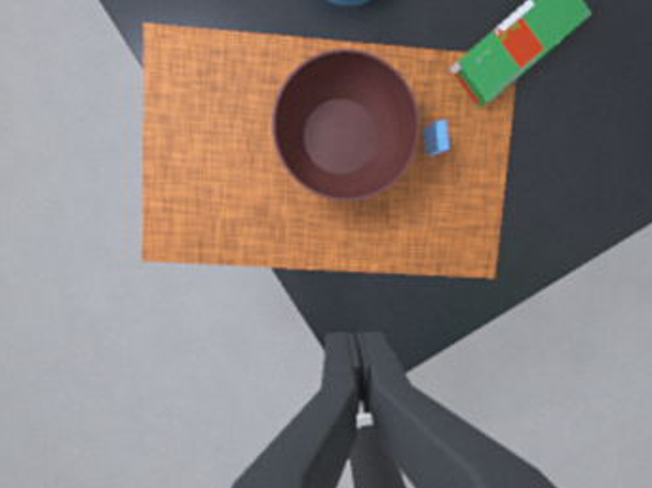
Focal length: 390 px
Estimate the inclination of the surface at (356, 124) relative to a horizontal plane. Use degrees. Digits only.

0

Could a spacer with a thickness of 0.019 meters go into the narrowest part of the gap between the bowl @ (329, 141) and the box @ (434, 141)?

yes

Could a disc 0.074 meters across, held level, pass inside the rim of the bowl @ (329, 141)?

yes

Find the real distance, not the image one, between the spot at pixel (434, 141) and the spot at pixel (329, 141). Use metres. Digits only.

0.133

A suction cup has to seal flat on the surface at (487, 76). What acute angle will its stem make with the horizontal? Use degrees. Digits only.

90

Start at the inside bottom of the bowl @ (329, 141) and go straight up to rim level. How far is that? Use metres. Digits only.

0.074

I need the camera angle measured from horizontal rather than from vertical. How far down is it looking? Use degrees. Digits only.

83

